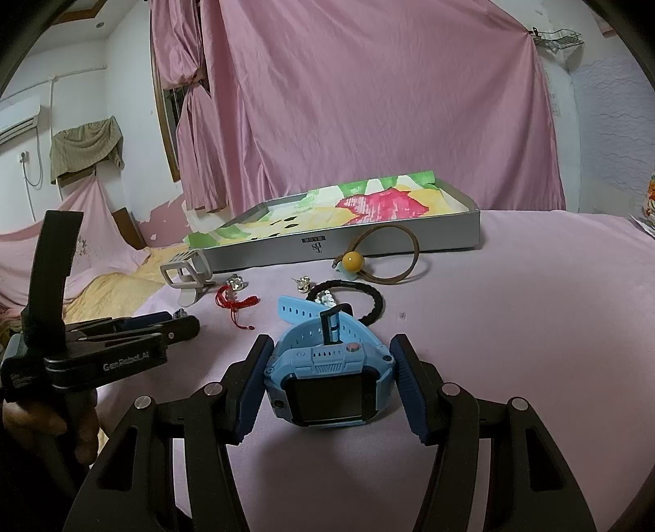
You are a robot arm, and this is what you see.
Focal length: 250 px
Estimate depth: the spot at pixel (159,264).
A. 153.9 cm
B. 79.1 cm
A. 153.9 cm
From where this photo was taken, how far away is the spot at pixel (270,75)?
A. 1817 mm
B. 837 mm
B. 837 mm
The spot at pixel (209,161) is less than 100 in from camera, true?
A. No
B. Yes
B. Yes
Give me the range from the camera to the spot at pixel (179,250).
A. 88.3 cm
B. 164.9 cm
B. 164.9 cm
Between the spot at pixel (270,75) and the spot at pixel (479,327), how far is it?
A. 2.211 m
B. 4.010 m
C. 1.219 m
C. 1.219 m
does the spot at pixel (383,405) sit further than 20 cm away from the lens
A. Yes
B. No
B. No
